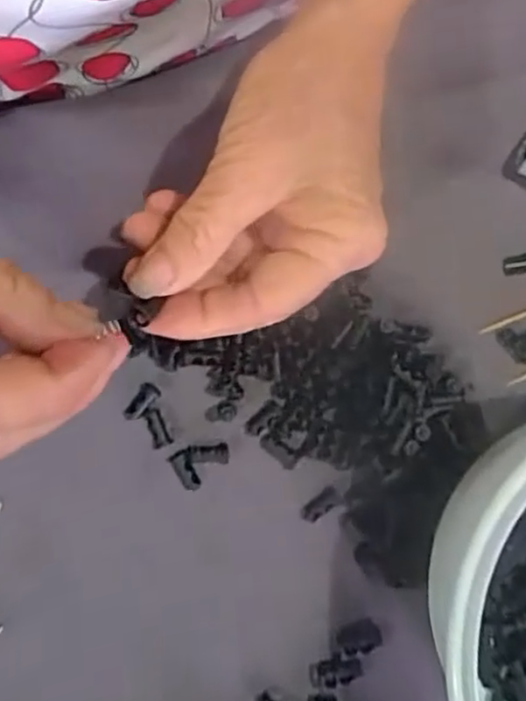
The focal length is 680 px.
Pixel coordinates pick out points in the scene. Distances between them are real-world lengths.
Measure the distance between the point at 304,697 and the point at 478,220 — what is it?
21.3cm

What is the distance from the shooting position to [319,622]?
30.9 centimetres

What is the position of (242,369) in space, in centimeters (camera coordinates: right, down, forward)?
(-0.9, 0.6, 30.0)

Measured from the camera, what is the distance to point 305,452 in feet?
0.994

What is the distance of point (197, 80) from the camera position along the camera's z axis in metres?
0.297

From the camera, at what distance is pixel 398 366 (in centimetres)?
29.6

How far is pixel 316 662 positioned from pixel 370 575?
41 millimetres

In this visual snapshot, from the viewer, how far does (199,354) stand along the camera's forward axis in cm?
29.7

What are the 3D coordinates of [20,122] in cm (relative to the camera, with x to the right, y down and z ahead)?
(-11.2, -10.5, 29.6)

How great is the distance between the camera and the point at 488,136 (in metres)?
0.308

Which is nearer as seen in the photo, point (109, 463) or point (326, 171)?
point (326, 171)

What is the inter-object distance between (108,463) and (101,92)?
0.552 feet

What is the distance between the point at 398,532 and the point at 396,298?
9.6 cm

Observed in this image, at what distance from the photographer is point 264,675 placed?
0.309 meters

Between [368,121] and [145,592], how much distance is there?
0.216 meters

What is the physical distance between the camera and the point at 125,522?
30.9 centimetres

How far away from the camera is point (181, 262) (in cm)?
22.2

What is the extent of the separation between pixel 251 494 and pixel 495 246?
15.6cm

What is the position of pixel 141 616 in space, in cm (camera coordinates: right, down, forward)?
(-5.1, 10.7, 30.8)

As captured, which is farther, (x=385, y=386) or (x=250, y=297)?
(x=385, y=386)

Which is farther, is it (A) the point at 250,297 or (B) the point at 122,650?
(B) the point at 122,650
